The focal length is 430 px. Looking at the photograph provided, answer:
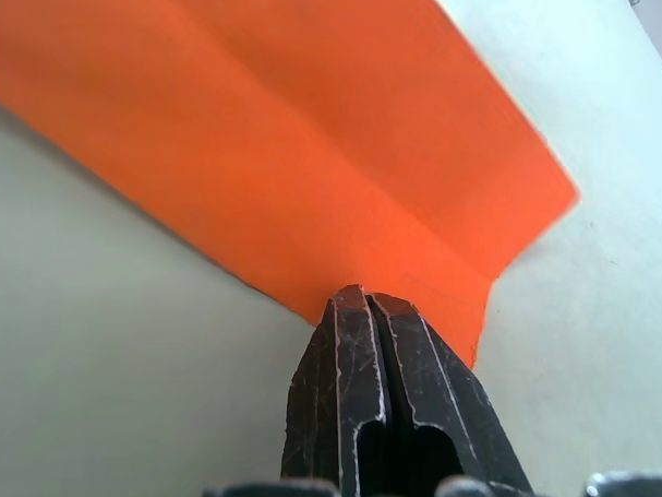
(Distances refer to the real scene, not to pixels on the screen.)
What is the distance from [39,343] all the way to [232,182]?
4.8 centimetres

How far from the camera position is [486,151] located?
12.4 cm

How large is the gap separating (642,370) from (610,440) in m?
0.034

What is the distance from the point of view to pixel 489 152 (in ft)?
0.407

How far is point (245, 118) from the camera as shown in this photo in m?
0.098

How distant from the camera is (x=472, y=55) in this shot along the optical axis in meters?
0.113

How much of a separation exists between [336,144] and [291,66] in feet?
0.072

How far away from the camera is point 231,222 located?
0.307ft

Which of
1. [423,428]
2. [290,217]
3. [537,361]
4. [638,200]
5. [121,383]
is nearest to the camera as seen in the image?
[423,428]

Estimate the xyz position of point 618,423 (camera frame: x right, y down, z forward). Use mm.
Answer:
(85, 52, 123)

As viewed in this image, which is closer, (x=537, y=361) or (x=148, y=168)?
(x=148, y=168)

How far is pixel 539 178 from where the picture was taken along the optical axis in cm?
13.2

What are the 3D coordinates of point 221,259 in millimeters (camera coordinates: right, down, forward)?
(-23, 2, 92)

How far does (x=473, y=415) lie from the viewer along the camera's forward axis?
6.0 cm

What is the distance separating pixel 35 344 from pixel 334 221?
0.214 feet

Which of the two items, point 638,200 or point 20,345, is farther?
point 638,200

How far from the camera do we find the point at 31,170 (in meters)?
0.086

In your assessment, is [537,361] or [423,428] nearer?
[423,428]

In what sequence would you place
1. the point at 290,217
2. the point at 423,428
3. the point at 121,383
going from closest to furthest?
the point at 423,428, the point at 121,383, the point at 290,217

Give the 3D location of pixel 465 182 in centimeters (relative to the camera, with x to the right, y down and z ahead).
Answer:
(3.9, -1.9, 12.3)

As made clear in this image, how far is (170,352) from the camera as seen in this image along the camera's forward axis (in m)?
0.084

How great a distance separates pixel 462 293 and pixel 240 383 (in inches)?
2.56

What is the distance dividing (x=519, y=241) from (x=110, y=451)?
0.118 m
